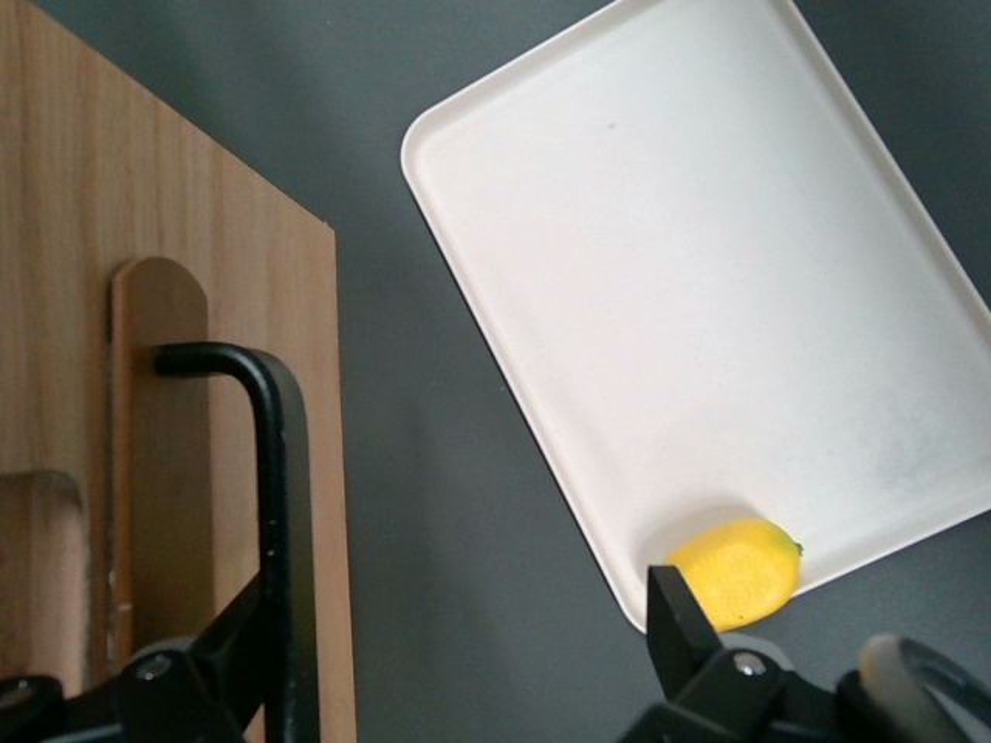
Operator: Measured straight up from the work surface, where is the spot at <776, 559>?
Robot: It's 4 cm up.
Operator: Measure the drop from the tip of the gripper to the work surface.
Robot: I'd estimate 24 cm.
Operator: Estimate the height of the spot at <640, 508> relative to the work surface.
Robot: Its height is 0 cm.
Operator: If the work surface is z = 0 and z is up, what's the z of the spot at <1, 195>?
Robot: Its height is 29 cm.
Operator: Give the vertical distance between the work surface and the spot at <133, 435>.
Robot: It's 27 cm up.
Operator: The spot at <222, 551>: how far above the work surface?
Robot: Its height is 24 cm.
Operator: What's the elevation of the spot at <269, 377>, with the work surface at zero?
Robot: Its height is 26 cm.
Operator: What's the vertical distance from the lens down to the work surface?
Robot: The camera is at 39 cm.
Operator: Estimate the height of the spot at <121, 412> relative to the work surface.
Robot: It's 27 cm up.
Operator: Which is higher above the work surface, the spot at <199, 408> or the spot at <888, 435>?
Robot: The spot at <199, 408> is higher.
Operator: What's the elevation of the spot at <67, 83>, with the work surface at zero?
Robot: Its height is 27 cm.
